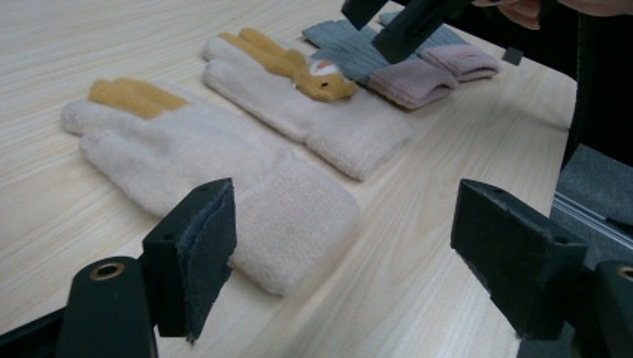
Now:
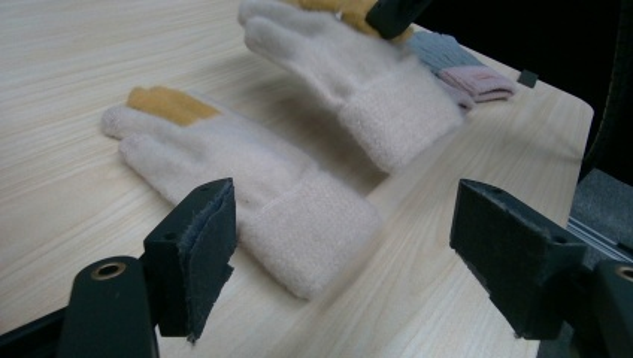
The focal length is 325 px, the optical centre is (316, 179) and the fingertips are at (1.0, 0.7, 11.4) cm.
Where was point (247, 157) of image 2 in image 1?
[215, 149]
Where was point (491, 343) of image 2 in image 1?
[475, 330]
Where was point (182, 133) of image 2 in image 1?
[147, 127]
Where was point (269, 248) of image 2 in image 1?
[240, 244]
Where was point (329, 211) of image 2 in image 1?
[303, 201]
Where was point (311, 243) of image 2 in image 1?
[284, 237]
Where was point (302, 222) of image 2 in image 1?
[275, 214]
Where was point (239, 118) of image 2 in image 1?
[210, 108]
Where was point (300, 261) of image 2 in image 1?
[272, 256]
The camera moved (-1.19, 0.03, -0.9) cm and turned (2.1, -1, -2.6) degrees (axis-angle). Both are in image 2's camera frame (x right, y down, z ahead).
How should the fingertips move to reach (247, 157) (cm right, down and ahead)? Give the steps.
Same point in image 1: (215, 149)
Lens distortion: small
Corrected for the turn = (215, 149) rotated by (-2.1, 1, 2.6) degrees = (223, 157)
Shift in x = 223 - 247 = -24 px
Pixels from centre = 223 - 316 = -93 px
Depth = (focal length * move right - pixels from centre * move ahead) / shift = (325 * (-1.19) - (-93) * (-0.9)) / (-24) = (-386.75 - 83.7) / (-24) = -470.45 / (-24) = 19.6 cm
Right of the camera = (x - centre x) * depth / focal length = (247 - 316) * 19.6 / 325 = -4.2 cm
Down from the camera = (y - centre y) * depth / focal length = (157 - 179) * 19.6 / 325 = -1.3 cm
Offset = (right, down, depth) - fingertips = (-4.2, -1.3, 19.6) - (1.0, 0.7, 11.4) = (-5.2, -2.0, 8.2) cm
Between the fingers? no
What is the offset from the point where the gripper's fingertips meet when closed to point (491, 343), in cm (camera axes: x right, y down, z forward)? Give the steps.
Same point in image 1: (475, 330)
Lens distortion: small, but the parallax is too slight for a reliable depth
Depth ≈ 16.8 cm
Right of the camera ≈ 9.2 cm
Down from the camera ≈ 8.6 cm
Offset = (right, down, depth) - fingertips = (9.2, 8.6, 16.8) - (1.0, 0.7, 11.4) = (8.2, 7.9, 5.4) cm
Between the fingers? no
